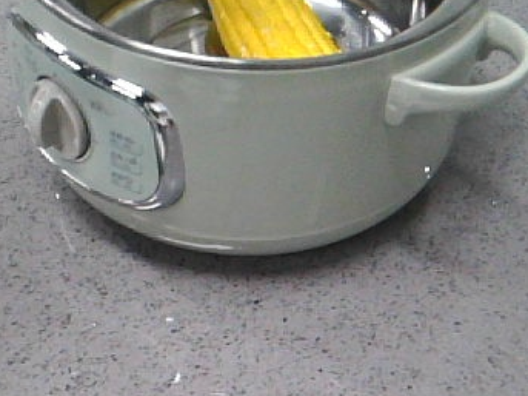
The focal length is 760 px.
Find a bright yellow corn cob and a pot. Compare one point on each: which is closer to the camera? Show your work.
Bright yellow corn cob: pixel (264, 20), depth: about 39.7 cm
Pot: pixel (219, 154), depth: about 33.3 cm
Compare the depths: 33.3 < 39.7
Answer: pot
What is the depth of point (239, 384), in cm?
36.7
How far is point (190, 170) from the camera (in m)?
0.341
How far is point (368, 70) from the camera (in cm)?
31.1
